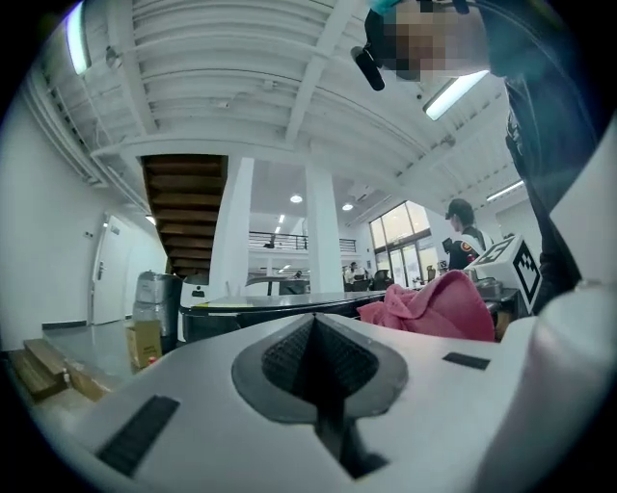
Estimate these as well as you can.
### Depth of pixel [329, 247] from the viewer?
1.26 m

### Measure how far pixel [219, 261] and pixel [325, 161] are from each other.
1.54 m

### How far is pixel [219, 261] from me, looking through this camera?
1.12 m

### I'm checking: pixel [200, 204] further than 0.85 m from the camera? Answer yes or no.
yes

